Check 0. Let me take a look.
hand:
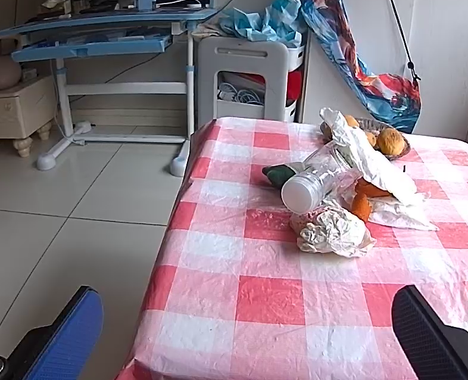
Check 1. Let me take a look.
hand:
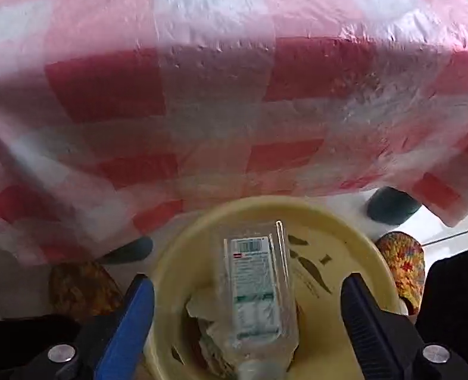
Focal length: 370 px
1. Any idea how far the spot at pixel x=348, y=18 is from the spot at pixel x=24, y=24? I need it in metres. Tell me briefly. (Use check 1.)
About 0.17 m.
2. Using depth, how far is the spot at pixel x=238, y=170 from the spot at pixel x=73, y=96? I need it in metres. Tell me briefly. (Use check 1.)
Roughly 0.16 m.
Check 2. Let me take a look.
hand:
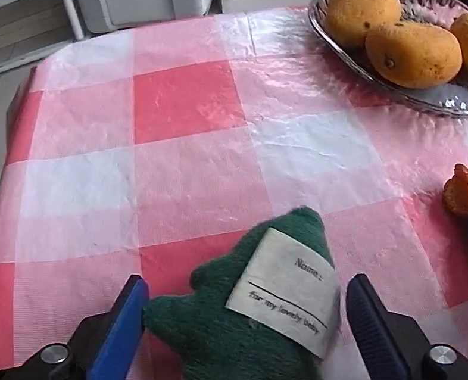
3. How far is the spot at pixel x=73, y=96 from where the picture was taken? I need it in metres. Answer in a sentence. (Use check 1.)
It's 0.19 m away.
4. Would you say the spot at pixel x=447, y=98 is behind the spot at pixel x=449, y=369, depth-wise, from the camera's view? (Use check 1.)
yep
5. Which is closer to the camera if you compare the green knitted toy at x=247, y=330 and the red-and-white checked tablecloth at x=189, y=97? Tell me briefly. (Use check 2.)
Looks like the green knitted toy.
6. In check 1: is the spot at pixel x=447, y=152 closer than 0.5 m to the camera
yep
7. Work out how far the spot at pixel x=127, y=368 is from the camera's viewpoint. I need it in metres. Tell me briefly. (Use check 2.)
Looks like 0.09 m.
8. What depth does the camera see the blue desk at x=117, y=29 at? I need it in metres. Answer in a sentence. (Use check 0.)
I'd say 1.09 m.
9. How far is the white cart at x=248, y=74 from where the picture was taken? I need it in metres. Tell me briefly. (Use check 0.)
1.34 m.
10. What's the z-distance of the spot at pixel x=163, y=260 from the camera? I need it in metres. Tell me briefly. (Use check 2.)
Maybe 0.13 m.
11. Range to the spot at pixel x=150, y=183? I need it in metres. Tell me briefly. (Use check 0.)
About 1.30 m from the camera.
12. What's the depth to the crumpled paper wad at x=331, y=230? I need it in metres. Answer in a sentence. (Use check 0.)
It's roughly 0.34 m from the lens.
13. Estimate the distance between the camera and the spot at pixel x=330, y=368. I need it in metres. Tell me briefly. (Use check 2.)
Roughly 0.11 m from the viewpoint.
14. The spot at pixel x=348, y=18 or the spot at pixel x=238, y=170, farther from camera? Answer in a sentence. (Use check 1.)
The spot at pixel x=238, y=170 is deeper.
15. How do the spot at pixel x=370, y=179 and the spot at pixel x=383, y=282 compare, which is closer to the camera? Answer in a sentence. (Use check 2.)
The spot at pixel x=383, y=282 is nearer the lens.
